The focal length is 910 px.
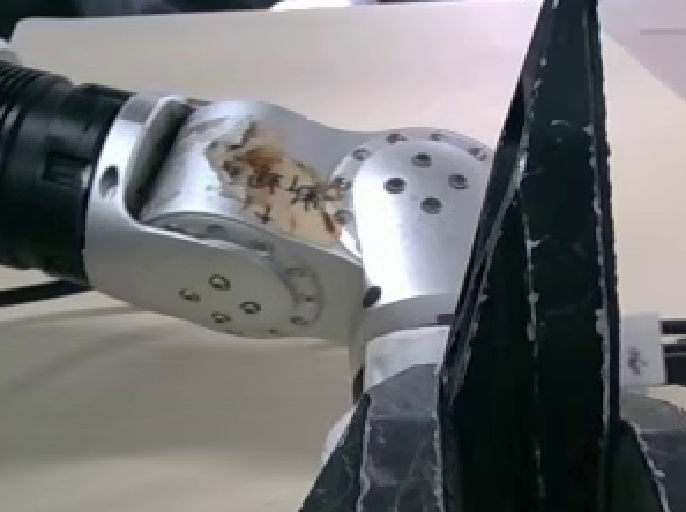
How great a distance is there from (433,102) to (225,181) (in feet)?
0.900

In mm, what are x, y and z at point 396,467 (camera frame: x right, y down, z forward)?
(5, 17, 72)

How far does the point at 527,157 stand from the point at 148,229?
6.93 inches

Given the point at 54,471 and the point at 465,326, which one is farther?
the point at 54,471

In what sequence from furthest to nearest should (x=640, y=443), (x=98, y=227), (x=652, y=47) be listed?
(x=652, y=47) → (x=98, y=227) → (x=640, y=443)

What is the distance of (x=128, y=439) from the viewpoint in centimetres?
28.5

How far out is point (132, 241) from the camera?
0.248 metres

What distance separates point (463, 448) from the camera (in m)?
0.084

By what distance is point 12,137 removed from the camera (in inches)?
9.96

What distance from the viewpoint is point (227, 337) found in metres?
0.325

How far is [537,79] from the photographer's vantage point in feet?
0.273

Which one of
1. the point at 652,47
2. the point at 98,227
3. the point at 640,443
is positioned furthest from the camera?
the point at 652,47

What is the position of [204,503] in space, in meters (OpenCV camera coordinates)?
(-0.039, 0.071, 0.261)

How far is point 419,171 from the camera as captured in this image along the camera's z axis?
0.242 metres

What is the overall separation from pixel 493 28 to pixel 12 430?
1.402ft

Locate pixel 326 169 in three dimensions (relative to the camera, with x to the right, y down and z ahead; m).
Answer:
(-0.003, -0.024, 0.250)

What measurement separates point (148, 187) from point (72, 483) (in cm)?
9.1

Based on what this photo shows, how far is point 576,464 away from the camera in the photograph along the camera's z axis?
0.079 meters

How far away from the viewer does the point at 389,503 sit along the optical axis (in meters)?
0.067

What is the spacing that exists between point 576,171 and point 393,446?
3.0 centimetres
